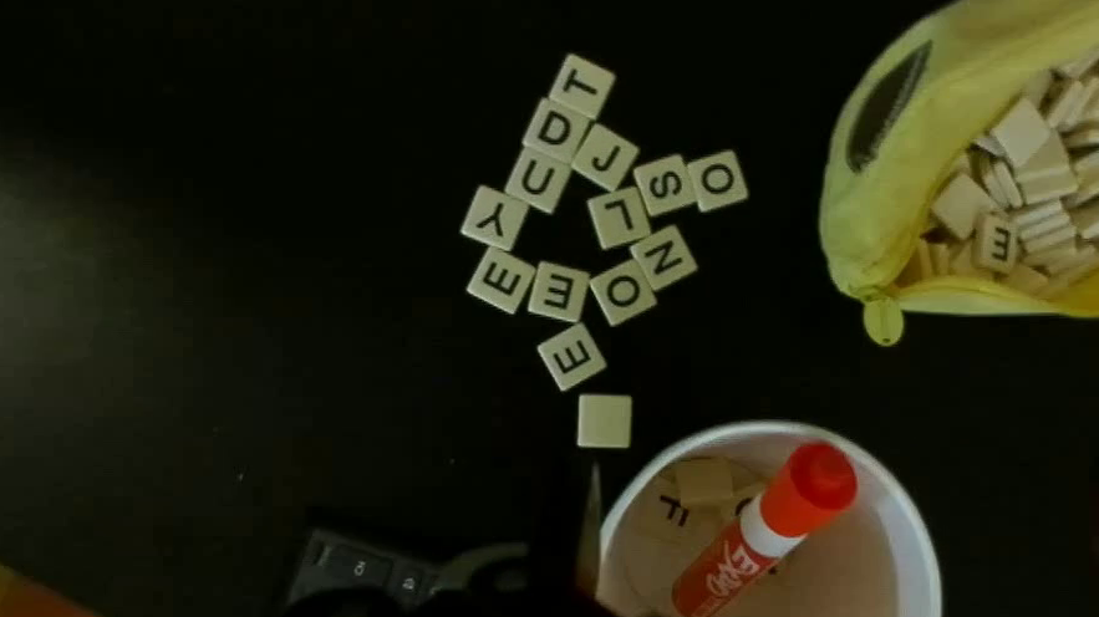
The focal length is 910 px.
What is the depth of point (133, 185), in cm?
31.1
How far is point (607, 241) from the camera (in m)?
0.329
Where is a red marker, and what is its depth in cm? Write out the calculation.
Location: (812, 489)
Endpoints: (742, 509), (781, 557)
Size in the image = sqrt((781 - 742)^2 + (557 - 509)^2) = 62 px
Real size: about 1.6 cm
Distance from the camera = focal length * real size / size in the image = 910 * 1.6 / 62 = 23.5 cm
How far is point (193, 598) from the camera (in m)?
0.310
